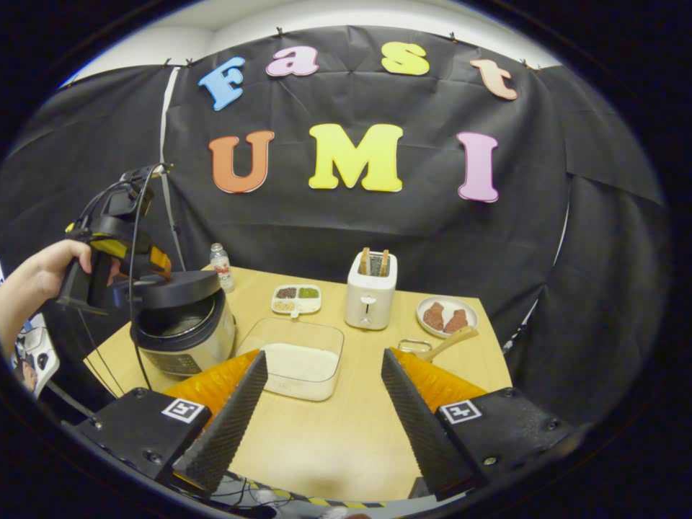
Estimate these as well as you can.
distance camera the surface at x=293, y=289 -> I'd estimate 796 millimeters.
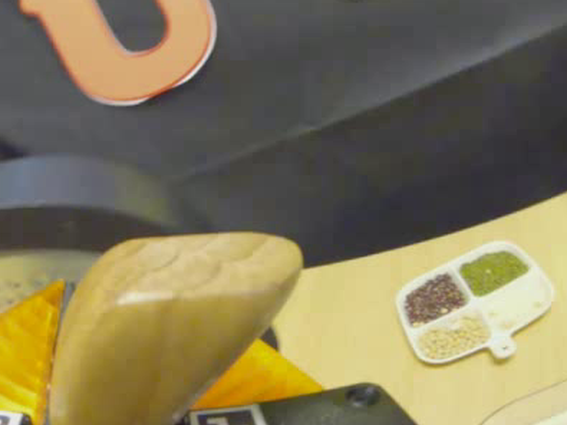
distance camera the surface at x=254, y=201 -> I'd estimate 736 millimeters.
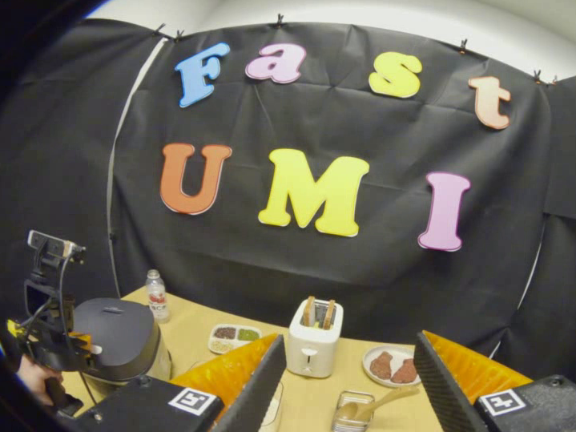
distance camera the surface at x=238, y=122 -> I'd estimate 915 millimeters.
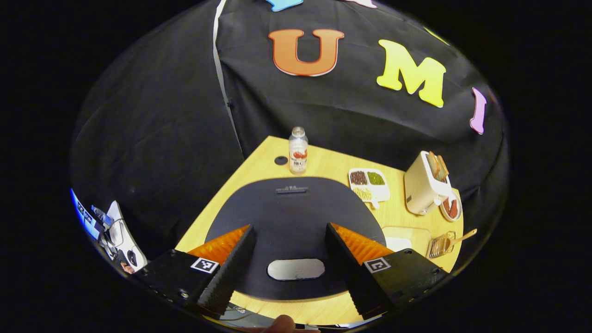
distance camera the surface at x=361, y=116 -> I'd estimate 518 millimeters.
